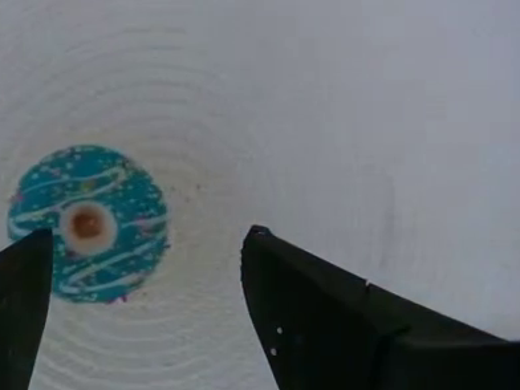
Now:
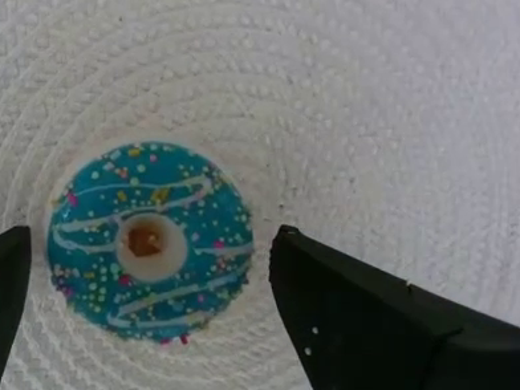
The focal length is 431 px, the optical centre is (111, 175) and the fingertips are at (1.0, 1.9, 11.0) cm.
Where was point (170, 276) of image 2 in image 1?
[106, 249]
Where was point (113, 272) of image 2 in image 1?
[60, 250]
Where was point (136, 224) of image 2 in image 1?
[77, 212]
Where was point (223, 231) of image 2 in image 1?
[140, 207]
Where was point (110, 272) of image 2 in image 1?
[58, 250]
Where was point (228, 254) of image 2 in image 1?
[147, 224]
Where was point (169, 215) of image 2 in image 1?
[97, 200]
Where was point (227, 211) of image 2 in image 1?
[141, 191]
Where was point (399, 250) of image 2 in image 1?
[299, 209]
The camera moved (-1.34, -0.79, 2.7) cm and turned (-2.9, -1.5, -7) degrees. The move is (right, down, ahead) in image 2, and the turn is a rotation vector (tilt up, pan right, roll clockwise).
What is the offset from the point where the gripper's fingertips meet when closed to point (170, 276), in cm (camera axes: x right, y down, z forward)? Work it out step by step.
In image 1: (106, 249)
Lens distortion: small
With the camera's turn undone = (106, 249) rotated by (2.9, 1.5, 7) degrees = (110, 226)
Shift in x = 110 - 170 = -60 px
Pixels from centre = 110 - 111 = -1 px
Depth = (focal length · move right - pixels from centre · move ahead) / shift = (431 · (-1.34) - (-1) · 2.7) / (-60) = (-577.54 - (-2.7)) / (-60) = -574.84 / (-60) = 9.6 cm
Right of the camera = (x - centre x) · depth / focal length = (170 - 111) · 9.6 / 431 = 1.3 cm
Down from the camera = (y - centre y) · depth / focal length = (276 - 175) · 9.6 / 431 = 2.2 cm
Offset = (right, down, depth) - fingertips = (1.3, 2.2, 9.6) - (1.0, 1.9, 11.0) = (0.3, 0.3, -1.4) cm
Would closing now pinch that exact spot? yes
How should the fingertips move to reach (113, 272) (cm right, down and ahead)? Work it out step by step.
In image 1: (60, 250)
Lens distortion: small
With the camera's turn undone = (60, 250) rotated by (2.9, 1.5, 7) degrees = (64, 222)
Shift in y = 222 - 272 = -50 px
Pixels from centre = 222 - 175 = 47 px
Depth = (focal length · move down - pixels from centre · move ahead) / shift = (431 · (-0.79) - 47 · 2.7) / (-50) = (-340.49 - 126.9) / (-50) = -467.39 / (-50) = 9.3 cm
Right of the camera = (x - centre x) · depth / focal length = (113 - 111) · 9.3 / 431 = 0.0 cm
Down from the camera = (y - centre y) · depth / focal length = (272 - 175) · 9.3 / 431 = 2.1 cm
Offset = (right, down, depth) - fingertips = (0.0, 2.1, 9.3) - (1.0, 1.9, 11.0) = (-1.0, 0.2, -1.7) cm
Would closing now pinch that exact spot? yes
